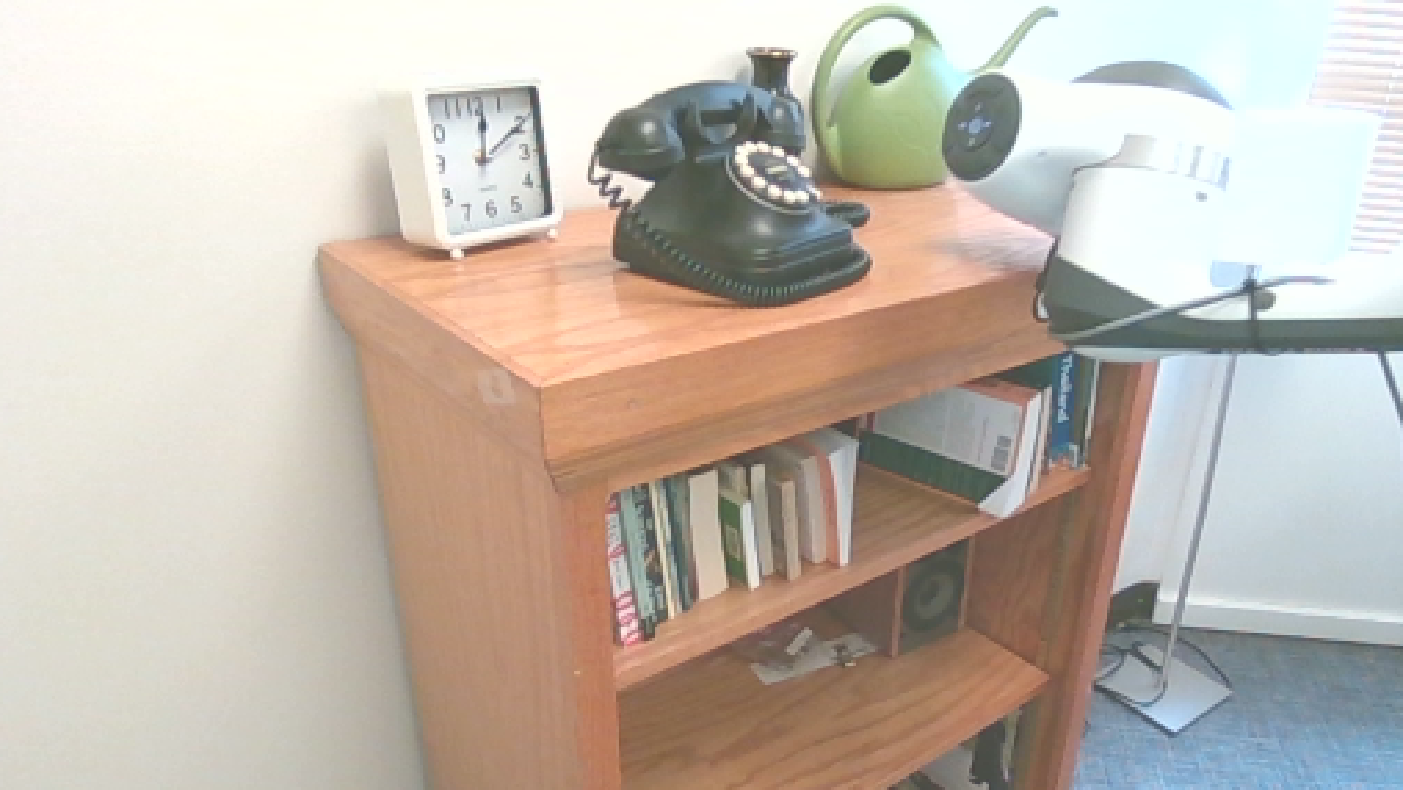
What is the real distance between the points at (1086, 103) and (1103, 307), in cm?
12.5
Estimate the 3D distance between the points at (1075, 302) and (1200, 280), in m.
0.075
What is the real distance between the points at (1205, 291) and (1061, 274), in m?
0.087
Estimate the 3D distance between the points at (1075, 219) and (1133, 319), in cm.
7.7
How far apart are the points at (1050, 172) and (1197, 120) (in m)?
0.091
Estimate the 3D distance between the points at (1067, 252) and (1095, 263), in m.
0.026
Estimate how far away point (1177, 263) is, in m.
0.672
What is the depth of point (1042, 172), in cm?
70.3
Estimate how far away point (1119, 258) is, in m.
0.674
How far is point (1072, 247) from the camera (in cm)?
69.8
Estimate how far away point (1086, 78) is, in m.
0.704
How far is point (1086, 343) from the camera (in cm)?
70.3
